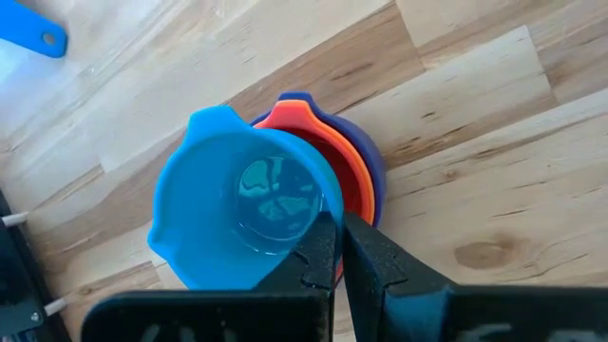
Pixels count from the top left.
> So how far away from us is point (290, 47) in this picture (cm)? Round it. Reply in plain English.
I'd estimate 20 cm.
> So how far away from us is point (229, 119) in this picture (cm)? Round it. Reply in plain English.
I'd estimate 10 cm.
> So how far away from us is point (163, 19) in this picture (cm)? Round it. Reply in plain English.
I'd estimate 23 cm.
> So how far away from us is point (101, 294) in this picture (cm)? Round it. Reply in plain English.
I'd estimate 32 cm.
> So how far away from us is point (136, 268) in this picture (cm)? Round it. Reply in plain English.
I'd estimate 29 cm.
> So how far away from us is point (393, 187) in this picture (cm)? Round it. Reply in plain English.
I'd estimate 19 cm.
